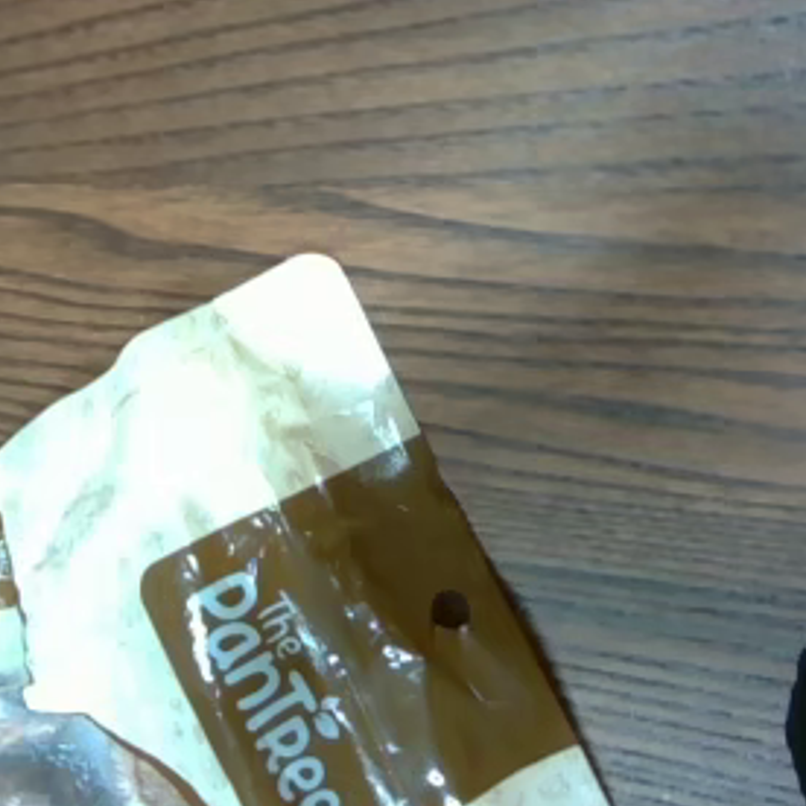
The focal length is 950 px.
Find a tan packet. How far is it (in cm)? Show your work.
Position in the image: (275, 629)
Edge pixels: (115, 733), (477, 548)
Size in the image = √((477 − 115)² + (733 − 548)²) = 407 px
Actual size ≈ 8.6 cm
Distance = focal length × actual size / size in the image = 950 × 8.6 / 407 = 20.1 cm
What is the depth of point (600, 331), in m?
0.18
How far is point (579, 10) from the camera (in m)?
0.17
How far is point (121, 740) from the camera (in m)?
0.20
